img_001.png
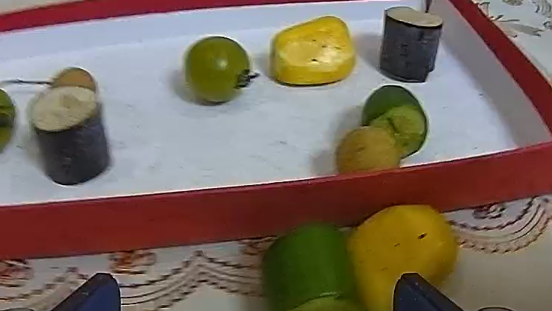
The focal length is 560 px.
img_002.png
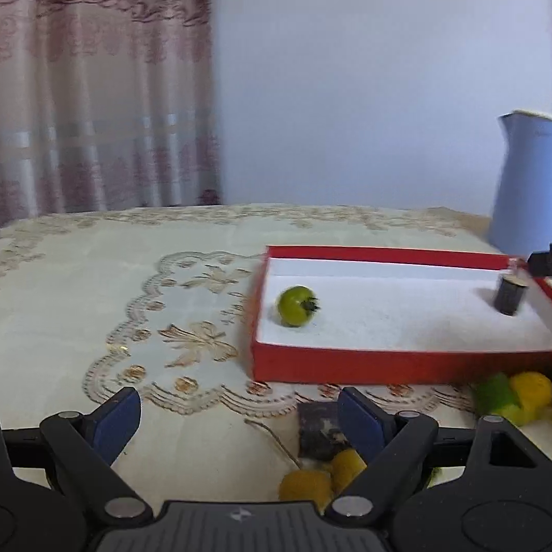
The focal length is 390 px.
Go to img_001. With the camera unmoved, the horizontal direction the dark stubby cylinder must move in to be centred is right.
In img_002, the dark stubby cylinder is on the right.
